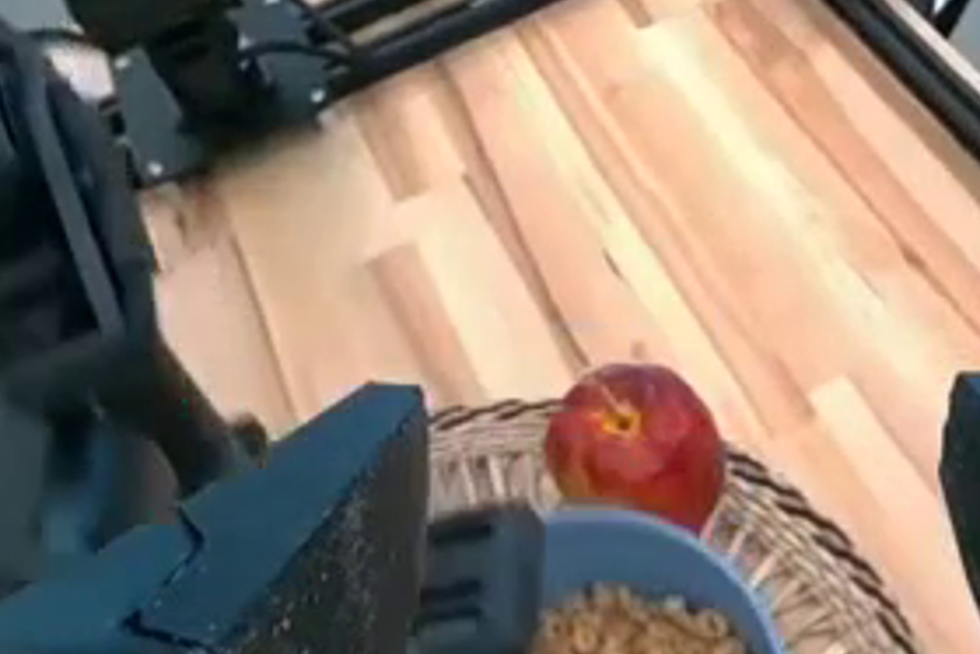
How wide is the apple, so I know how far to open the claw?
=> Around 7.6 cm
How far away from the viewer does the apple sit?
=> Around 46.1 cm
